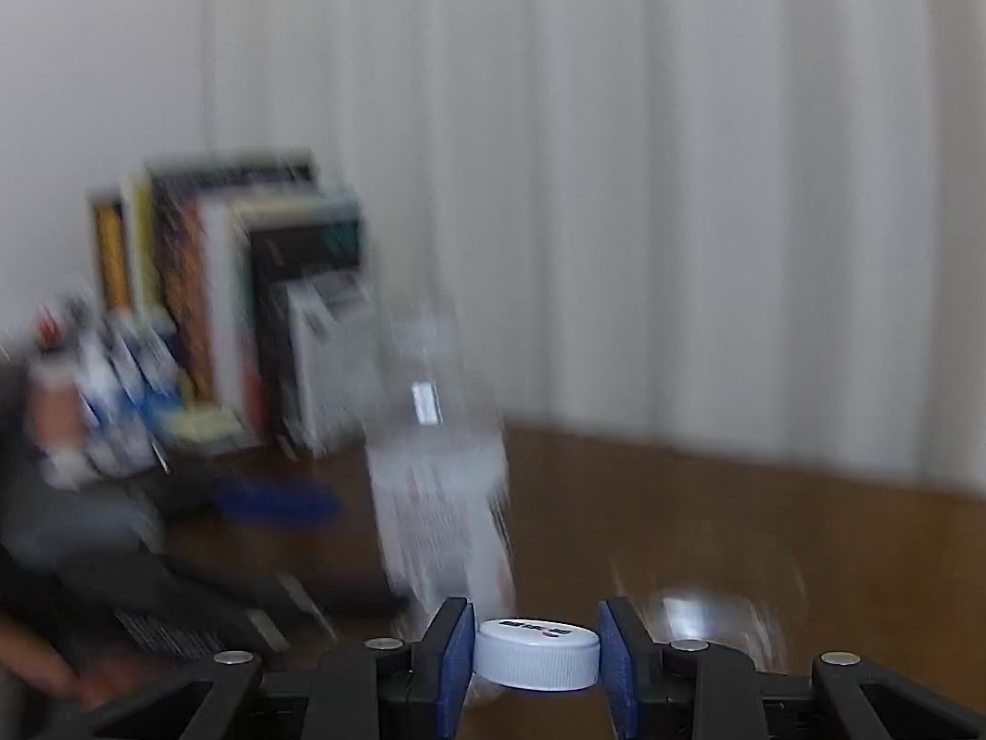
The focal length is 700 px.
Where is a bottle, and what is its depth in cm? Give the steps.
Position in the image: (434, 437)
Edges: (371, 479), (505, 458)
Apparent size = √((505 - 371)² + (479 - 458)²) = 136 px
Actual size ≈ 5.7 cm
Depth = focal length × actual size / apparent size = 700 × 5.7 / 136 = 29.3 cm
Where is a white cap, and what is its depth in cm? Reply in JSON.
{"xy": [531, 655], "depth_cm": 12.3}
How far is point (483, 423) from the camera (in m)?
0.285
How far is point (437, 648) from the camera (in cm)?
10.5
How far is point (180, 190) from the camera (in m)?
0.587
